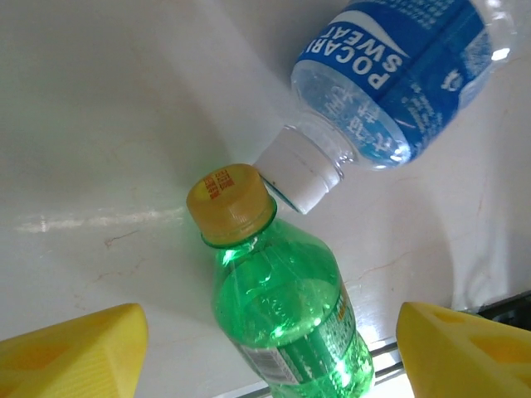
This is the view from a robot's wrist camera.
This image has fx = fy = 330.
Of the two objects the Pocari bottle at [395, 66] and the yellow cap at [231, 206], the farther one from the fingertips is the Pocari bottle.
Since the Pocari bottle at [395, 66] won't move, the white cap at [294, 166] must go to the right in the image to meet it.
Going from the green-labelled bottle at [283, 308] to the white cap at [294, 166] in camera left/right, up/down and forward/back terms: 4 millimetres right, 55 millimetres up and 7 millimetres back.
